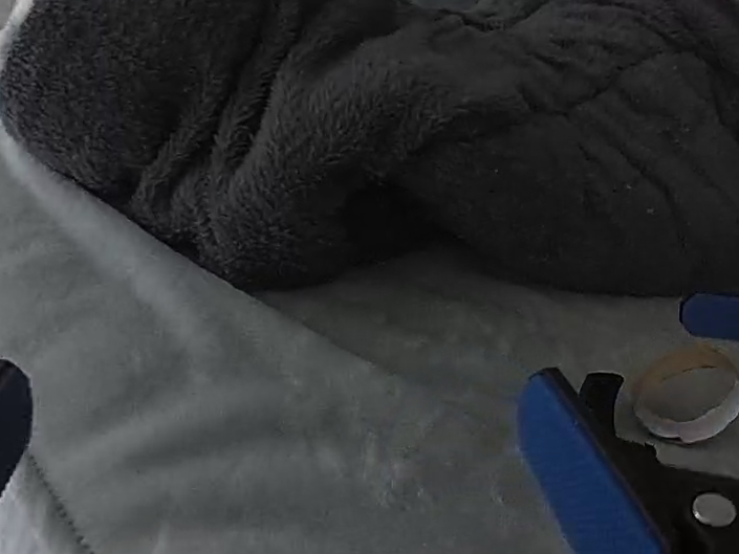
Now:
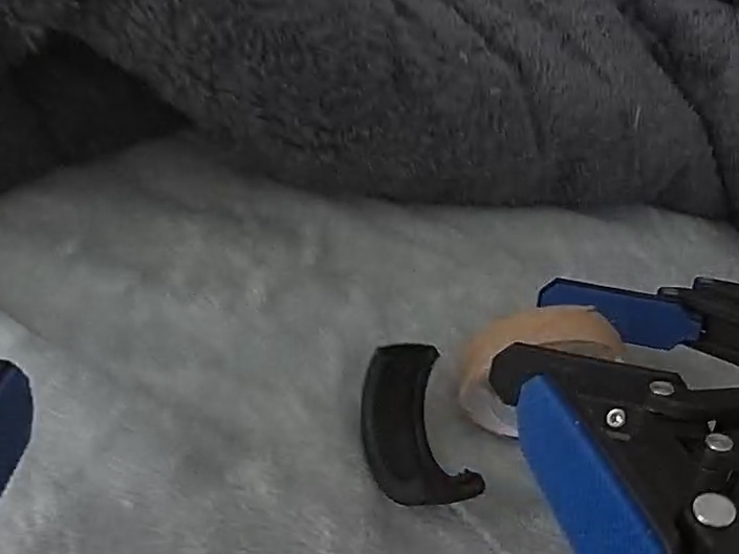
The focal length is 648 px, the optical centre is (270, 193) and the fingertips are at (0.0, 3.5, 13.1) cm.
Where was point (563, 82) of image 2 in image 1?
[696, 201]
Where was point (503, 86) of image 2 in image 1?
[655, 207]
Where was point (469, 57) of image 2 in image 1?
[632, 187]
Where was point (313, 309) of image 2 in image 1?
[540, 358]
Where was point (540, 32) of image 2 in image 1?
[678, 165]
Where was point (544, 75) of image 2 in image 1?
[683, 197]
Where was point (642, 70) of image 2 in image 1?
out of view
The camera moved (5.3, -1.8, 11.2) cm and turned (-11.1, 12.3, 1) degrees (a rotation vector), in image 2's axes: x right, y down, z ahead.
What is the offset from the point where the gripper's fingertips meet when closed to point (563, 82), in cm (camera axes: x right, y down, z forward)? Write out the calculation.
In image 1: (696, 201)
Lens distortion: too large to triangulate
Estimated depth ~ 26.7 cm
Right of the camera ~ 13.2 cm
Down from the camera ~ -5.0 cm
Offset = (right, down, depth) - fingertips = (13.2, -5.0, 26.7) - (0.0, 3.5, 13.1) = (13.2, -8.5, 13.6) cm
If I closed now, would that point be between the fingertips? no
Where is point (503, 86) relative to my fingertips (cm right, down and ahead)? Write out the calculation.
In image 1: (655, 207)
Lens distortion: too large to triangulate
Estimated depth ~ 25.7 cm
Right of the camera ~ 9.8 cm
Down from the camera ~ -4.5 cm
Offset = (right, down, depth) - fingertips = (9.8, -4.5, 25.7) - (0.0, 3.5, 13.1) = (9.8, -8.0, 12.6) cm
If I closed now, would that point be between the fingertips? no
